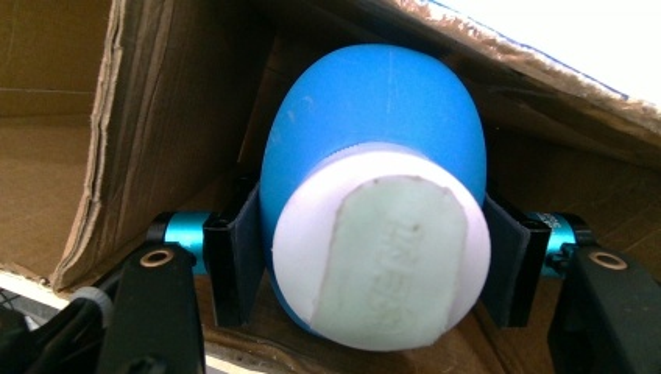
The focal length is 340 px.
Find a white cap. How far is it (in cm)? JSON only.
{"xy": [382, 237], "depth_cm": 6.0}
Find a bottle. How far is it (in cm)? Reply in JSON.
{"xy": [373, 184], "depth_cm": 5.8}
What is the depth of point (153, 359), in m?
0.05
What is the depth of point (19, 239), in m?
0.10
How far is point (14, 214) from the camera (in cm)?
10.6
